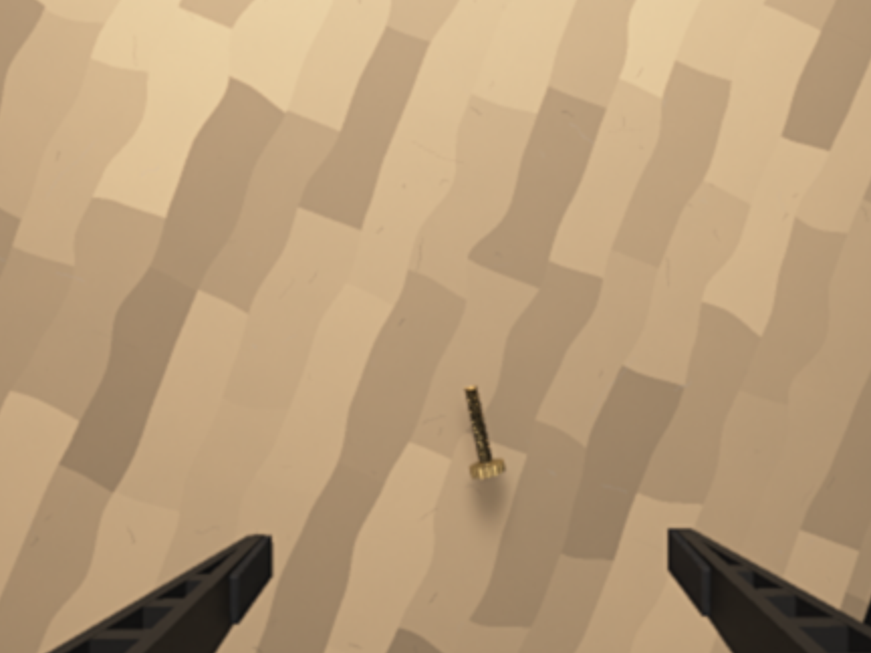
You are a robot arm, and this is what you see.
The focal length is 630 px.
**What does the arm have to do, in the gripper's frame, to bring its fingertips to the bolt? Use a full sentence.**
Measured from the fingertips in the gripper frame, the bolt lies 0.4cm right, 0.7cm up and 9.6cm forward.

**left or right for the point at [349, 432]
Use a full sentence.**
With respect to the fingers, the point at [349, 432] is located on the left.

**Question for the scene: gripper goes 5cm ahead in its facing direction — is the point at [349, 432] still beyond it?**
Yes

